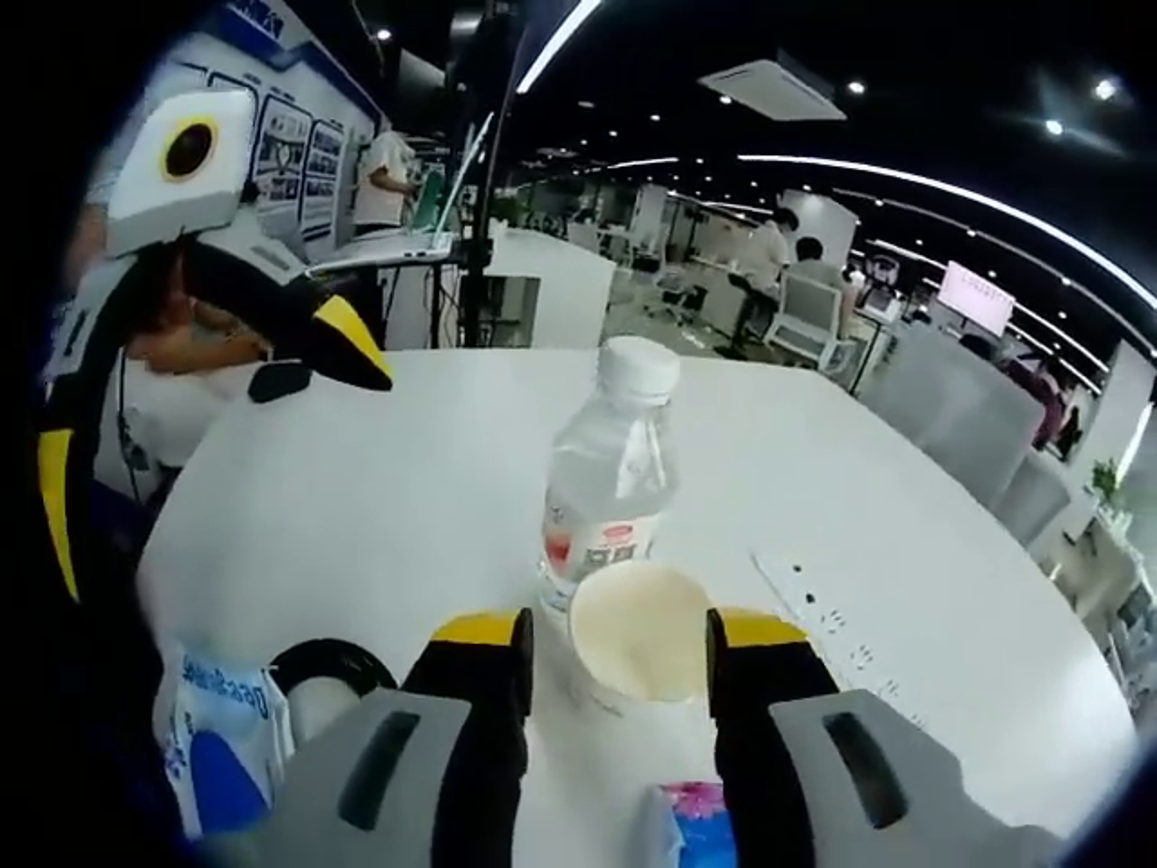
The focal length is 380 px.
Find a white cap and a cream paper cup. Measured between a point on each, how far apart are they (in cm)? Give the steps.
White cap: pixel (637, 366), depth ≈ 14.9 cm
Cream paper cup: pixel (637, 610), depth ≈ 16.4 cm
Gap in the image plane ≈ 10.7 cm
Depth gap = 16.4 - 14.9 = 1.5 cm
Total distance = √(gap in the image plane² + depth gap²) = √(10.7² + 1.5²) = 10.8 cm
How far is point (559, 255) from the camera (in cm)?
198.8
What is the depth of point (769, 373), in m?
0.779
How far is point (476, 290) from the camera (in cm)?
77.9
